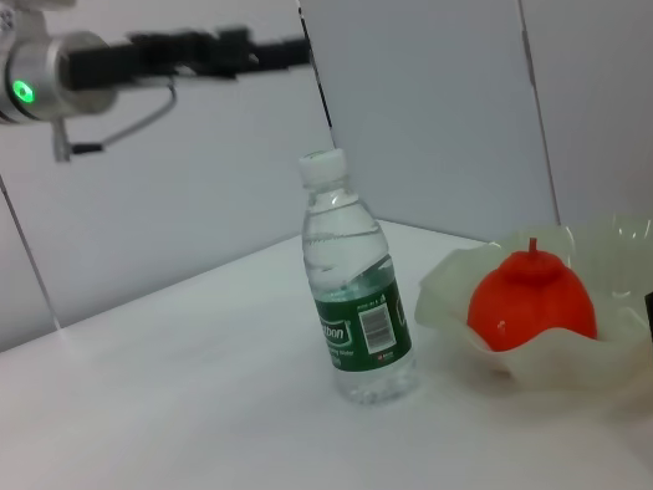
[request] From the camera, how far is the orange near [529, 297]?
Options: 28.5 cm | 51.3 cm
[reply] 51.3 cm
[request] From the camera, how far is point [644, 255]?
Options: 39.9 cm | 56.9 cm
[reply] 56.9 cm
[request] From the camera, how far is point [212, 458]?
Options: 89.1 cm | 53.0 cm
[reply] 53.0 cm
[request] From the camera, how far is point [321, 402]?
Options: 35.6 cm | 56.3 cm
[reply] 56.3 cm
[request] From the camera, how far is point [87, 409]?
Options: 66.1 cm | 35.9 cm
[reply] 66.1 cm
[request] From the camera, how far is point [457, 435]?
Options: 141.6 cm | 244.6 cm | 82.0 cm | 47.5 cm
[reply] 47.5 cm
